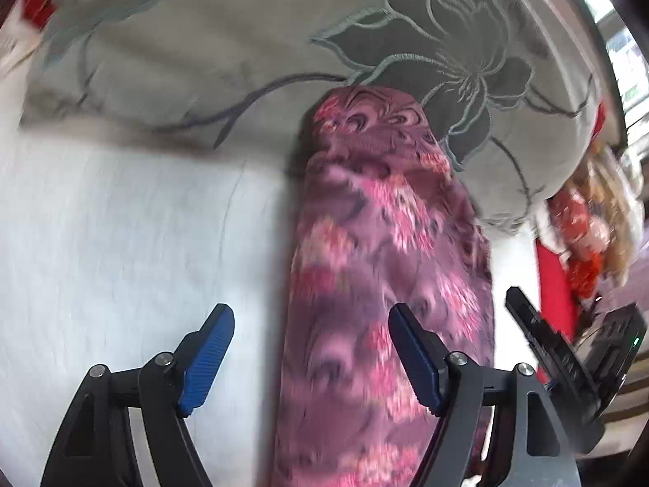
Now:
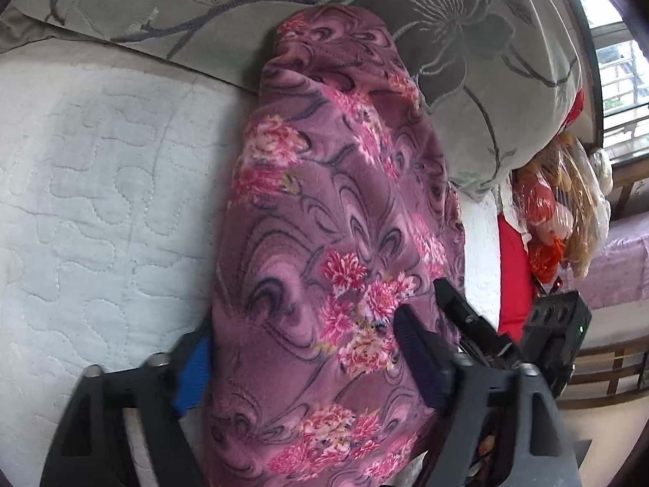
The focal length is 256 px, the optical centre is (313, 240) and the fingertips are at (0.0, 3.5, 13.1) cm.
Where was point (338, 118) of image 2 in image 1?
[378, 215]
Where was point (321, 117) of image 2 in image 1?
[364, 217]
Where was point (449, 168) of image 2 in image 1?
[483, 214]
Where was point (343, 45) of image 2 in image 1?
[378, 134]
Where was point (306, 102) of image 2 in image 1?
[350, 205]
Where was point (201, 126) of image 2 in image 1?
[256, 215]
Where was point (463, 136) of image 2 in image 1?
[493, 184]
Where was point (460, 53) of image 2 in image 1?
[484, 105]
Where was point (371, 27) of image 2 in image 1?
[402, 108]
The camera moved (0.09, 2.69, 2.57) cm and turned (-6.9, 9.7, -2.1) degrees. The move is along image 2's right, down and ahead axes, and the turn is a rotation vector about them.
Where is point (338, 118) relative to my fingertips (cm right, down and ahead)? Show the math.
In image 1: (378, 215)
Lens distortion: too large to triangulate
Estimated depth ≈ 12.0 cm
Right of the camera ≈ 1.3 cm
Down from the camera ≈ -6.2 cm
From the fingertips = (right, down, depth) − fingertips = (1.3, -6.2, 12.0) − (0.0, 3.5, 13.1) = (1.3, -9.7, -1.1) cm
Would the fingertips close on that exact spot? no
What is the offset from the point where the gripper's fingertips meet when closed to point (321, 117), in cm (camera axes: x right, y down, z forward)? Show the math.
In image 1: (364, 217)
Lens distortion: too large to triangulate
Estimated depth ≈ 11.6 cm
Right of the camera ≈ 0.4 cm
Down from the camera ≈ -6.0 cm
From the fingertips = (right, down, depth) − fingertips = (0.4, -6.0, 11.6) − (0.0, 3.5, 13.1) = (0.4, -9.5, -1.5) cm
Would the fingertips close on that exact spot? no
